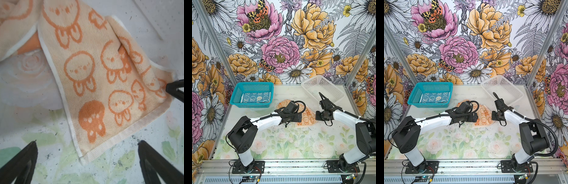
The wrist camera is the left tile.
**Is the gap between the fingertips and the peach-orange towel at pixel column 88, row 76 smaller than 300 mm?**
yes

